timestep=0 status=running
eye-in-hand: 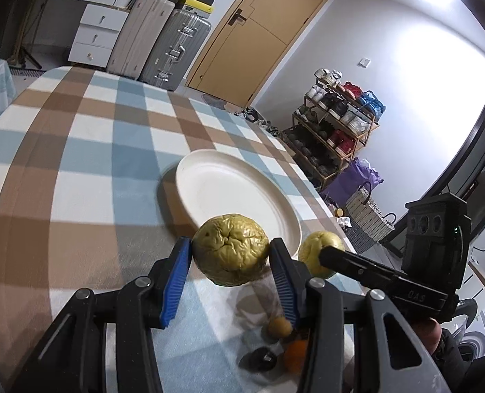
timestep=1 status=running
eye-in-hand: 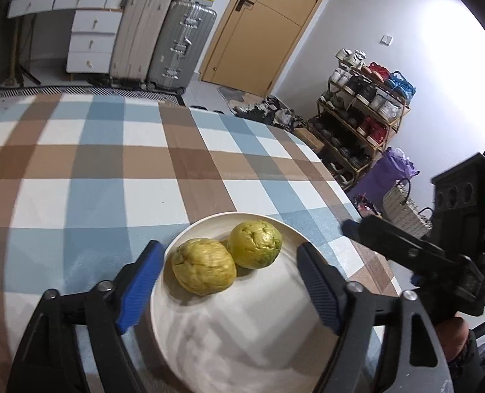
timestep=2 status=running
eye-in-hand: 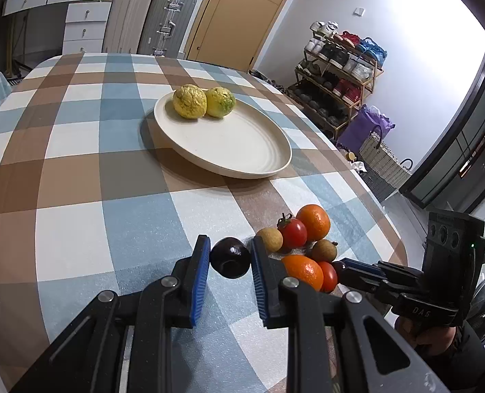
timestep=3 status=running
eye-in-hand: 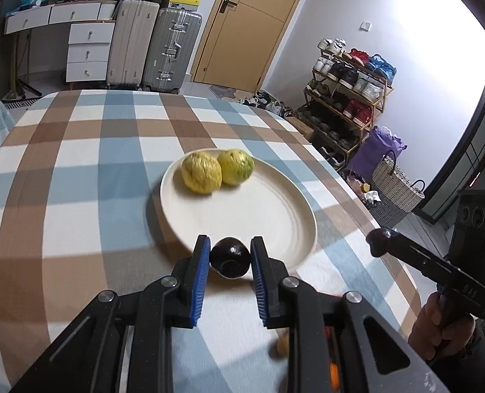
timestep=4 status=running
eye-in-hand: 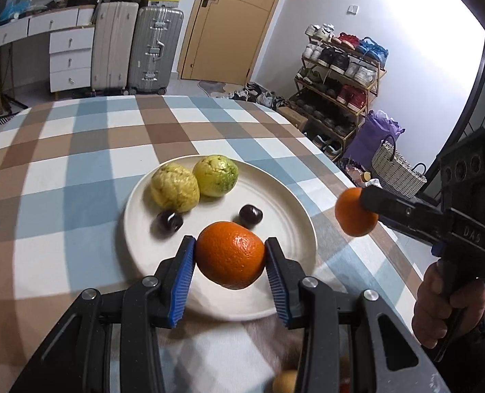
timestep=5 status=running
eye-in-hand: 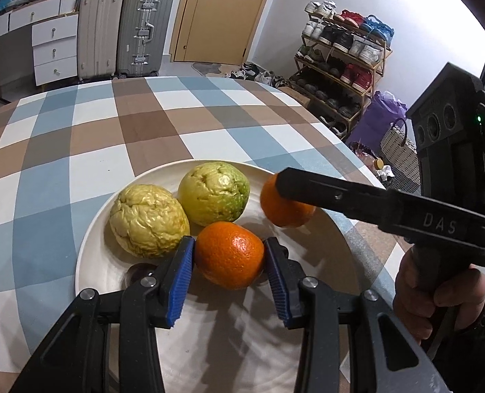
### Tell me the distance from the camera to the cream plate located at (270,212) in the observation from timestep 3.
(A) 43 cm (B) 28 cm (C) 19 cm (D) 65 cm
B

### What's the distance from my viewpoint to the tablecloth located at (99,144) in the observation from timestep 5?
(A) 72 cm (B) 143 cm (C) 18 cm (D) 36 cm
C

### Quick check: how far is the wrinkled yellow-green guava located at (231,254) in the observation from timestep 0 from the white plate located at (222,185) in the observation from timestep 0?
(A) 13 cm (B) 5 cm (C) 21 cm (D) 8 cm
C

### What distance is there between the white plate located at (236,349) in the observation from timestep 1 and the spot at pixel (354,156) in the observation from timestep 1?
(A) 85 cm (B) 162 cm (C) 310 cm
B

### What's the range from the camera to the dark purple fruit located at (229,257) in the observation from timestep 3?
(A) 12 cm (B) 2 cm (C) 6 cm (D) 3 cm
A

